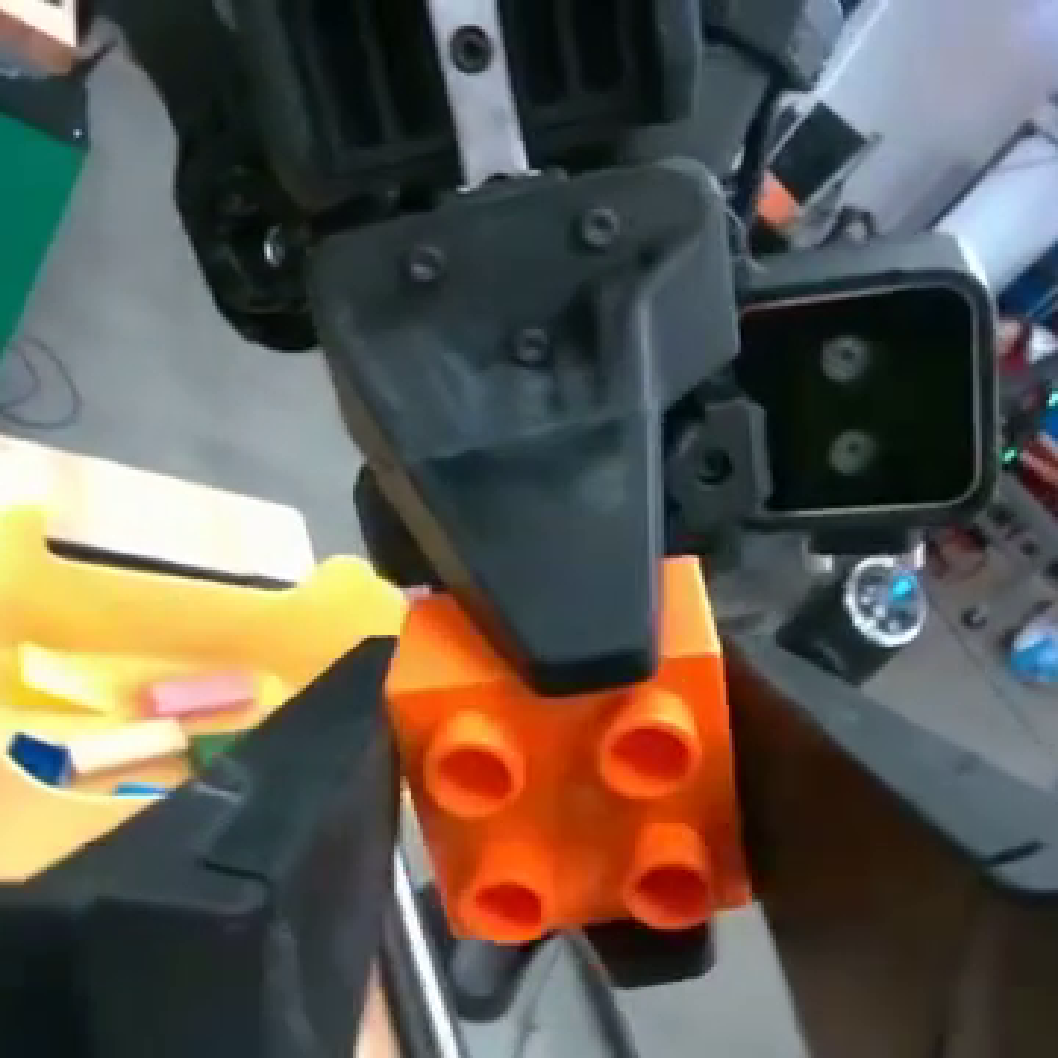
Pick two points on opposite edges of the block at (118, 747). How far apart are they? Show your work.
Real size ≈ 6.9 cm
Edge pixels: (72, 758), (184, 732)
Size in pixels = √((184 − 72)² + (758 − 732)²) = 115 px
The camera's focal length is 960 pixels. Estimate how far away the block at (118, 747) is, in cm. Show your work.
Distance from the camera = focal length × real size ÷ size in pixels = 960 × 6.9 ÷ 115 = 57.6 cm
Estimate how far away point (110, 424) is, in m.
2.106
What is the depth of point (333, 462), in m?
2.559
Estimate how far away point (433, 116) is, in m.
0.139
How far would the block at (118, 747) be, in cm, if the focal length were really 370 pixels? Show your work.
Distance from the camera = focal length × real size ÷ size in pixels = 370 × 6.9 ÷ 115 = 22.2 cm
